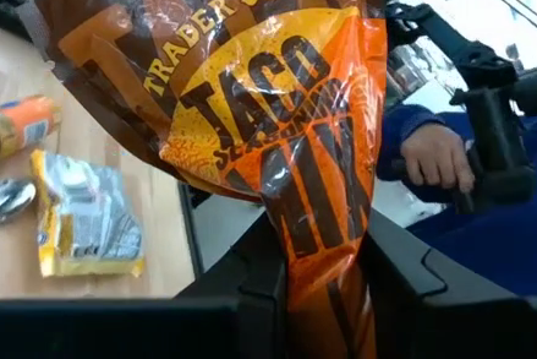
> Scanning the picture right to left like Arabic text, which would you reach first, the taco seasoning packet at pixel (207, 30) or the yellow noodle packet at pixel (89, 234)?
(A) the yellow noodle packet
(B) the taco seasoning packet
(B) the taco seasoning packet
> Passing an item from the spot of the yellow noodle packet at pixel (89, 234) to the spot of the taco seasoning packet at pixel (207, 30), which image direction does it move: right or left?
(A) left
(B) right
(B) right
